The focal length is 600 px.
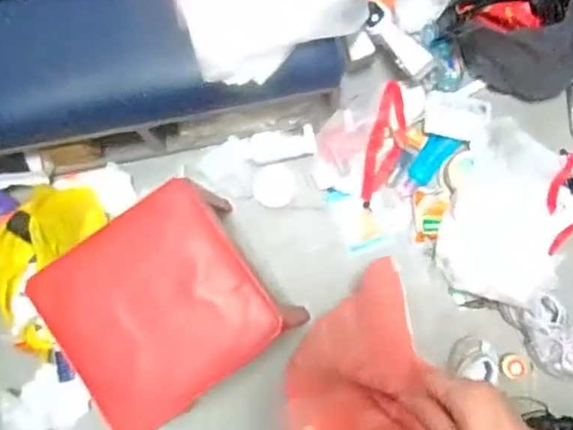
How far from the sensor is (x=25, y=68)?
1.186 metres

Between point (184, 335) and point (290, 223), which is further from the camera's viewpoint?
point (290, 223)

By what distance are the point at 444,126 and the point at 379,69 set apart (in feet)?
0.660

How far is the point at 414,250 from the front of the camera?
1.307 metres

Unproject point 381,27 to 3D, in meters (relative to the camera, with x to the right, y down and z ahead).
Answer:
(0.186, -0.367, 1.143)

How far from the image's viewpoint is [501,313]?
123.1 centimetres

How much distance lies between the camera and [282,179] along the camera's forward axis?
130.0 cm

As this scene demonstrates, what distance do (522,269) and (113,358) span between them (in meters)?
0.805

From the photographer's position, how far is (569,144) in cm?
131.8

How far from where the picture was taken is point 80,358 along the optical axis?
2.766 ft

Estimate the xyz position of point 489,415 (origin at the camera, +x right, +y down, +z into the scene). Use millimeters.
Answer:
(165, 162, 488)

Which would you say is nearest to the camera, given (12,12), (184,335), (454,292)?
(184,335)

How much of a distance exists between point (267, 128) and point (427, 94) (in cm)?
35.3

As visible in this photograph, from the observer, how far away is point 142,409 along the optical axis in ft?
2.775

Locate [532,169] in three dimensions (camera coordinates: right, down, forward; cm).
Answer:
(50.5, -9.4, 119.8)

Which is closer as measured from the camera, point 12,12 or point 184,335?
point 184,335

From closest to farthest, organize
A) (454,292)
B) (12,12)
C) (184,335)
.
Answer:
(184,335) → (12,12) → (454,292)

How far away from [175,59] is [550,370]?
1.016 metres

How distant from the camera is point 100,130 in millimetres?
1259

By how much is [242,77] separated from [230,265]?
1.145 ft

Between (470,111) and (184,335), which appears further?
(470,111)

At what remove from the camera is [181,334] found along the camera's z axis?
2.841 ft

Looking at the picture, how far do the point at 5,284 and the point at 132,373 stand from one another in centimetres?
49.1
